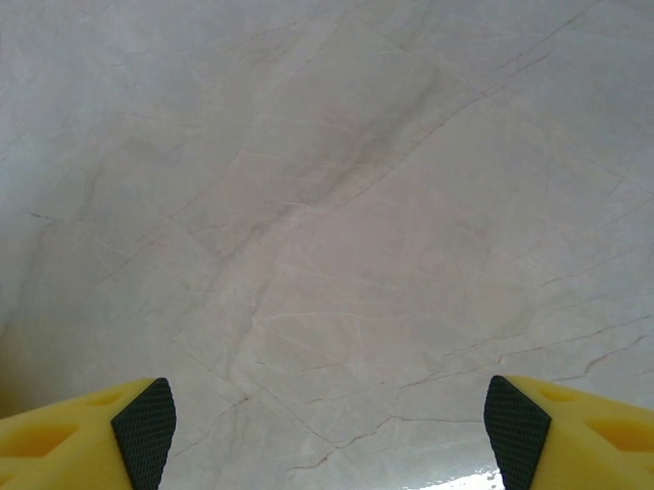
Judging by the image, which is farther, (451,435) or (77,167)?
(77,167)

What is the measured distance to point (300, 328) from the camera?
217 mm

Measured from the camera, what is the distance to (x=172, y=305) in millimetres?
245

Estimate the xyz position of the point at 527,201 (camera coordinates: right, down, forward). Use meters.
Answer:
(0.093, -0.020, 0.180)

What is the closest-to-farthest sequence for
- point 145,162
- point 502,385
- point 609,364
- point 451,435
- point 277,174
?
point 502,385 → point 609,364 → point 451,435 → point 277,174 → point 145,162

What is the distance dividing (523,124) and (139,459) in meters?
0.190

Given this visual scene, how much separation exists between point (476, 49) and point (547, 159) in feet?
0.200

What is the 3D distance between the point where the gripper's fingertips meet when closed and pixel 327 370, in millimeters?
124

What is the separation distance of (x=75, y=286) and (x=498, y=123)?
277 millimetres

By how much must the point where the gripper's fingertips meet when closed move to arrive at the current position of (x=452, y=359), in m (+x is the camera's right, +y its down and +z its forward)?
(0.061, 0.019, 0.099)

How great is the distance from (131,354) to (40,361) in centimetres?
8.4

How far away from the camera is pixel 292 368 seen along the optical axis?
0.219 meters

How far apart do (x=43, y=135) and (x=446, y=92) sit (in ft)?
0.883

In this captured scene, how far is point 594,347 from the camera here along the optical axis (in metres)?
0.173

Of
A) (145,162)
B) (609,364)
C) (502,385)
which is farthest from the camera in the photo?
(145,162)

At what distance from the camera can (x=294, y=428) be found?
21.9 cm

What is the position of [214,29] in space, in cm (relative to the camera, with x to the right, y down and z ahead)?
(-6.3, -12.7, 23.2)

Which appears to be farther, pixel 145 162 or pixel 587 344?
pixel 145 162

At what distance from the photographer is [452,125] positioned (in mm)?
190

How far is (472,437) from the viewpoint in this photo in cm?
19.0

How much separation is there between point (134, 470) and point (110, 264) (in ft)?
0.696

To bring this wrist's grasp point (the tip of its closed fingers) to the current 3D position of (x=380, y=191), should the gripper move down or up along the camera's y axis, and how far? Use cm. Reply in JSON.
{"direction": "up", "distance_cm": 6.3}

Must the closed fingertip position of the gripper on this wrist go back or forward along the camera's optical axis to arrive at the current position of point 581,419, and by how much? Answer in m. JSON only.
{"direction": "back", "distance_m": 0.025}

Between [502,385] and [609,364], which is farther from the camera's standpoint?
[609,364]

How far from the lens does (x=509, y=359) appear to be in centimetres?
18.4

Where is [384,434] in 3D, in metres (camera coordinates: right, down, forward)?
(0.032, 0.096, 0.203)

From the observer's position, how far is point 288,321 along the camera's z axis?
220 mm
